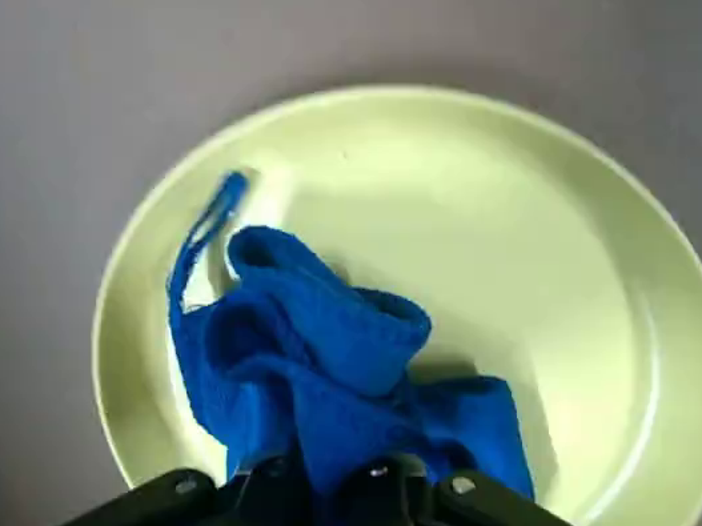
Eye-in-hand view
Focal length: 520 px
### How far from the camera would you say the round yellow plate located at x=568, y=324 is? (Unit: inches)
Somewhere near 6.0 inches.

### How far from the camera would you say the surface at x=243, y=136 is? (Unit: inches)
Somewhere near 5.3 inches.

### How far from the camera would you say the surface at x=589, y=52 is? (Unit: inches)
Somewhere near 5.2 inches.

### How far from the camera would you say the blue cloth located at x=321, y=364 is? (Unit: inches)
Somewhere near 4.9 inches.

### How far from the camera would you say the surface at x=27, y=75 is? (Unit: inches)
Somewhere near 6.2 inches.

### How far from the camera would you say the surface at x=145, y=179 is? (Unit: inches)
Somewhere near 6.4 inches.

